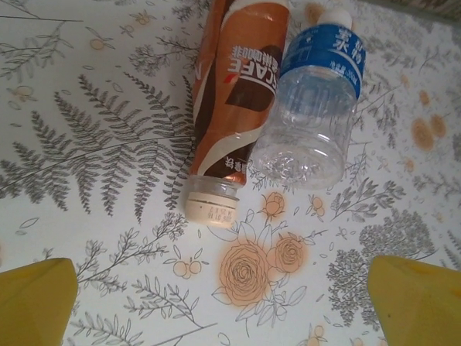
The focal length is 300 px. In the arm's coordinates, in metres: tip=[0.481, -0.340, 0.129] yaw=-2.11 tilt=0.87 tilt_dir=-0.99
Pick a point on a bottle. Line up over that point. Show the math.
Bottle: at (238, 63)
Where the gripper would land: (142, 264)
Offset right in the image ≈ 0.036 m
Offset up in the image ≈ 0.115 m
Image right, in the arm's axes = (cos(yaw), sin(yaw)) = (cos(-2.11), sin(-2.11)) = (-0.513, -0.858)
Image up, in the arm's axes = (-sin(yaw), cos(yaw)) = (0.858, -0.513)
Move = offset right × image right + offset up × image up = 0.036 × (-0.513, -0.858) + 0.115 × (0.858, -0.513) = (0.080, -0.090) m
New position = tip + move = (0.481, -0.340) + (0.080, -0.090) = (0.561, -0.430) m
Distance to move = √(0.080² + (-0.090)²) = 0.120 m
Lined up to begin with (within 0.02 m)? 0.120 ≥ 0.02, so no
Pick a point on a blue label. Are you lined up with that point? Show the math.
Blue label: at (332, 47)
Where the gripper would land: (142, 264)
Offset right in the image ≈ 0.113 m
Offset up in the image ≈ 0.147 m
Image right, in the arm's axes = (cos(yaw), sin(yaw)) = (cos(-2.11), sin(-2.11)) = (-0.513, -0.858)
Image up, in the arm's axes = (-sin(yaw), cos(yaw)) = (0.858, -0.513)
Move = offset right × image right + offset up × image up = 0.113 × (-0.513, -0.858) + 0.147 × (0.858, -0.513) = (0.068, -0.172) m
New position = tip + move = (0.481, -0.340) + (0.068, -0.172) = (0.549, -0.512) m
Distance to move = √(0.068² + (-0.172)²) = 0.185 m
Lined up (within 0.02 m)? 0.185 ≥ 0.02, so no
